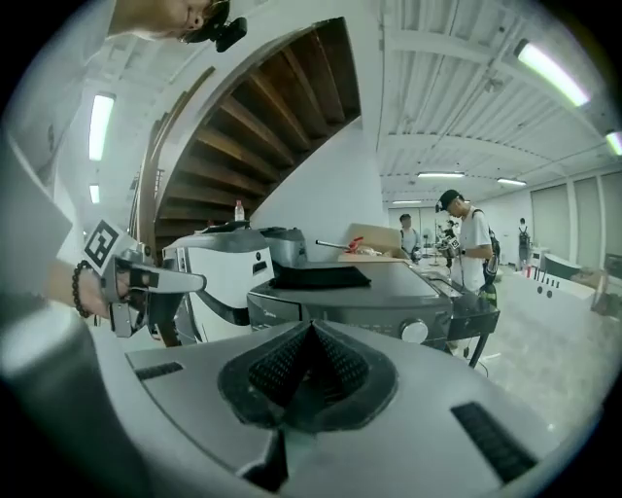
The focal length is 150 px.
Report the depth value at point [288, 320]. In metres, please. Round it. 0.4m.
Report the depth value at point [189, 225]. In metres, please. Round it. 1.4m.
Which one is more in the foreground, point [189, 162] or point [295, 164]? Point [189, 162].
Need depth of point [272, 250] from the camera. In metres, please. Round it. 1.3m.
